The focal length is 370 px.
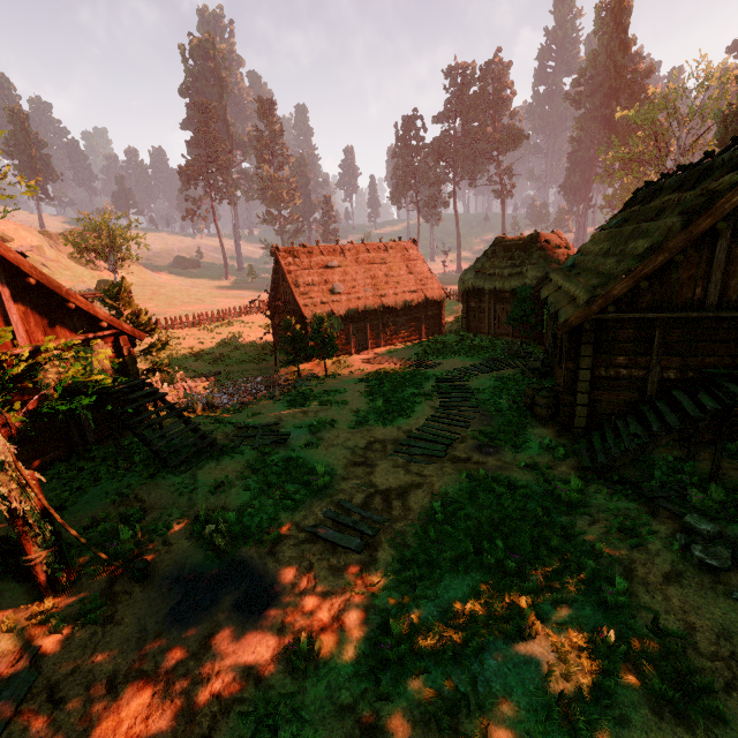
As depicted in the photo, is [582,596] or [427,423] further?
[427,423]

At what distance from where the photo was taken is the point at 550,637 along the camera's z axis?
5.41 metres

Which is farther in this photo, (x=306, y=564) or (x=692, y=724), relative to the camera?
(x=306, y=564)

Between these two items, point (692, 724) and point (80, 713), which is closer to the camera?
point (692, 724)

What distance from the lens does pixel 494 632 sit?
18.1ft

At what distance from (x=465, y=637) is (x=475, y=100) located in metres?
86.0

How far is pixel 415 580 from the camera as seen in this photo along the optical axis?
6.56 metres

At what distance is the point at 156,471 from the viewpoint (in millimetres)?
10445

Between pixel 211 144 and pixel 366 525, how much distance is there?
2989 inches

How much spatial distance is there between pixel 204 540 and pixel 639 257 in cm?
1314

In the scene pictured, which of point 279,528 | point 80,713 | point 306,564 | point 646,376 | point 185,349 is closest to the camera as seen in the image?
point 80,713

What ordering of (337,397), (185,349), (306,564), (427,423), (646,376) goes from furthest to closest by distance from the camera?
1. (185,349)
2. (337,397)
3. (427,423)
4. (646,376)
5. (306,564)

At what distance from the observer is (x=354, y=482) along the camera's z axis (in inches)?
377

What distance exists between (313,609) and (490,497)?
439 centimetres

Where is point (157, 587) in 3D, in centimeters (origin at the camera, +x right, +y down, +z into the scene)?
(-397, 410, 693)

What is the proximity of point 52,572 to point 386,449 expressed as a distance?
26.3ft

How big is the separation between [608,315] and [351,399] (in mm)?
9816

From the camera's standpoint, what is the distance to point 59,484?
34.6 feet

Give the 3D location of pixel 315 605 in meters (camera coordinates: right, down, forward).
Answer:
(-0.91, 4.01, 6.25)

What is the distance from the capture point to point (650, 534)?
270 inches

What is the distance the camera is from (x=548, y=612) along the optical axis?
578 centimetres

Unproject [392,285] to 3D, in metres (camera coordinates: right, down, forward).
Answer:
(1.84, -6.50, 28.69)

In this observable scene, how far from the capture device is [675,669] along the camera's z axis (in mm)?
4762
